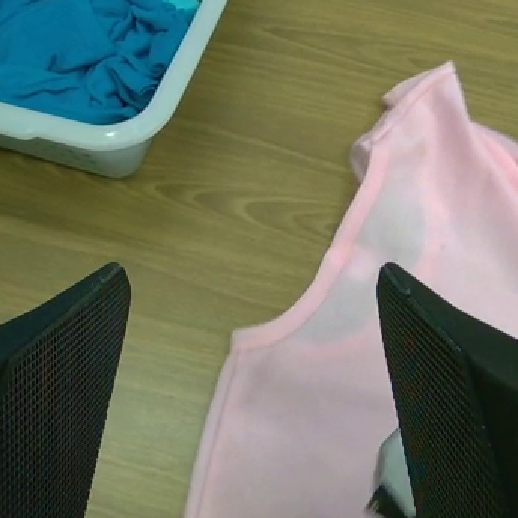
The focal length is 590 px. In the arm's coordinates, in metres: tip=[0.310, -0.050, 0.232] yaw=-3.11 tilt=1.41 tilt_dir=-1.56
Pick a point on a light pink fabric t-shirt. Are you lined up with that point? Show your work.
Light pink fabric t-shirt: pixel (457, 205)
Going straight down, the gripper lands at: (222, 429)
Offset right in the image ≈ 0.161 m
Offset up in the image ≈ 0.153 m
Image right, in the arm's axes = (cos(yaw), sin(yaw)) = (cos(-3.11), sin(-3.11)) = (-1.000, -0.032)
Image up, in the arm's axes = (-sin(yaw), cos(yaw)) = (0.032, -1.000)
Move = offset right × image right + offset up × image up = 0.161 × (-1.000, -0.032) + 0.153 × (0.032, -1.000) = (-0.156, -0.158) m
Goal = tip + move = (0.310, -0.050) + (-0.156, -0.158) = (0.154, -0.208) m
Distance to move = √((-0.156)² + (-0.158)²) = 0.222 m
Lined up (within 0.02 m)? 0.222 ≥ 0.02, so no
